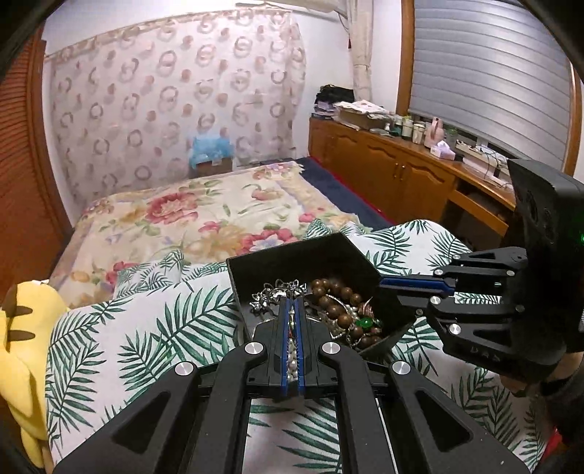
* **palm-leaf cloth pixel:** x=153, y=328
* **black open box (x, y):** x=350, y=251
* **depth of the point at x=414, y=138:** 1.345 m
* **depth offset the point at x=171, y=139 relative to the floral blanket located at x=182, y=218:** 0.652 m
